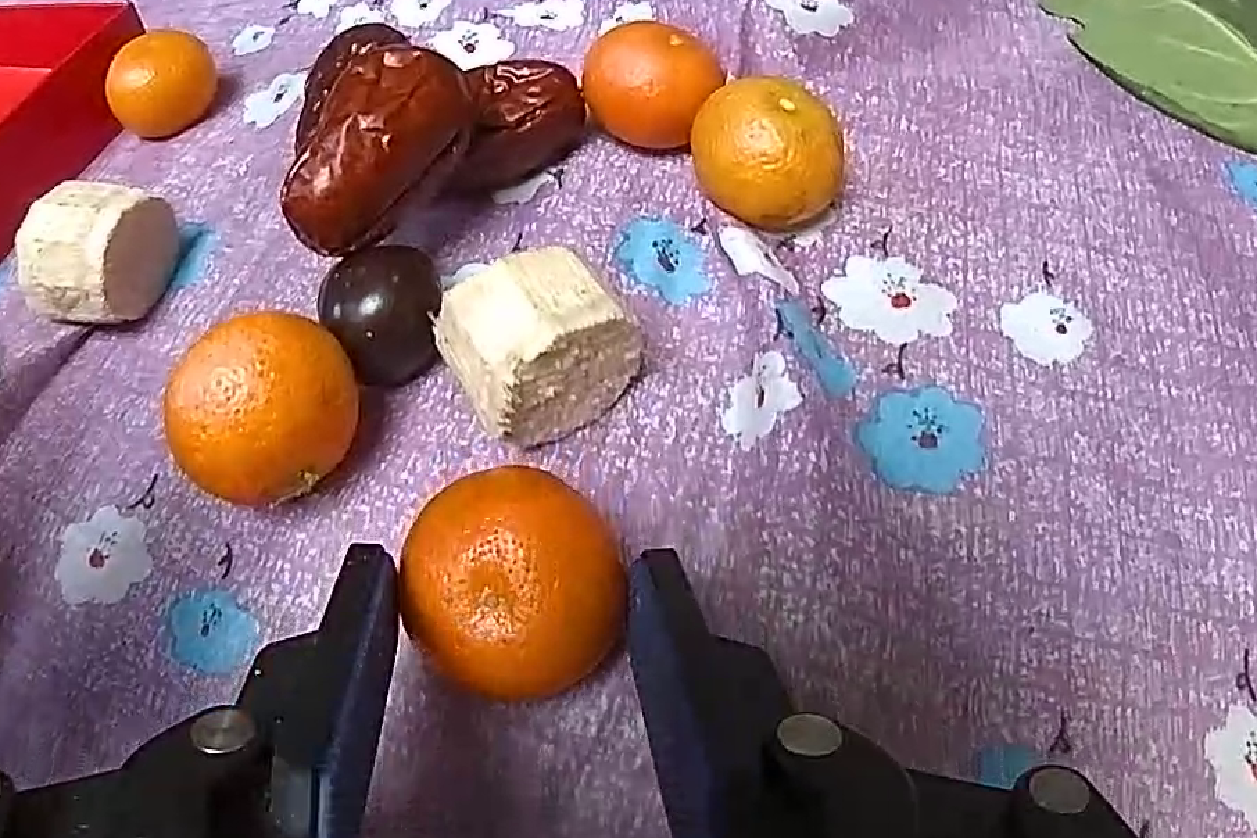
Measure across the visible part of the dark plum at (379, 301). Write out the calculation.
True size ≈ 2.8 cm
Endpoints: (379, 244), (379, 386)
Size in the image = 386 - 244 = 142 px
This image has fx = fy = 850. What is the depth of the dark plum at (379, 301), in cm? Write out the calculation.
Distance from the camera = focal length * true size / size in the image = 850 * 2.8 / 142 = 16.8 cm
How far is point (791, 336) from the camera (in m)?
0.15
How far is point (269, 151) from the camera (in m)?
0.23
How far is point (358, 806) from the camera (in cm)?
8.0
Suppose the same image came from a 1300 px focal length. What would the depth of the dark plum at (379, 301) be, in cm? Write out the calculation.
Distance from the camera = focal length * true size / size in the image = 1300 * 2.8 / 142 = 25.6 cm
